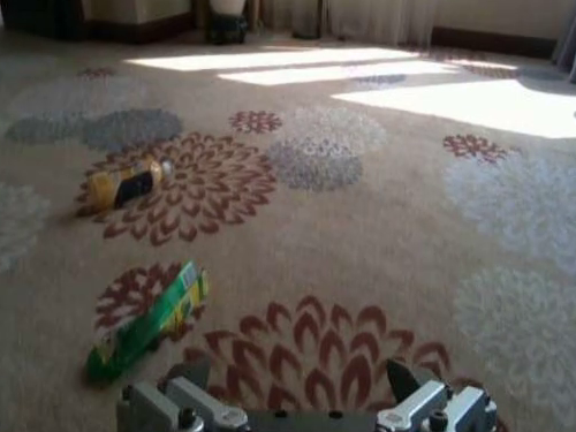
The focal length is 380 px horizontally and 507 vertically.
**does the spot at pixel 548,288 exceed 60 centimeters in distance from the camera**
Yes.

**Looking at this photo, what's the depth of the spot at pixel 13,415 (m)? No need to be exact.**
Looks like 0.53 meters.

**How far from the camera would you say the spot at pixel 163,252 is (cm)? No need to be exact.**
Maybe 84 centimeters.

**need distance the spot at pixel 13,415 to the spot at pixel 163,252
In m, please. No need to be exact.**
Around 0.37 meters, point to point.

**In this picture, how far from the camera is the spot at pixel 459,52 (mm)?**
Roughly 2585 millimeters.

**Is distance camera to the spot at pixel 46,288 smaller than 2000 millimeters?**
Yes.

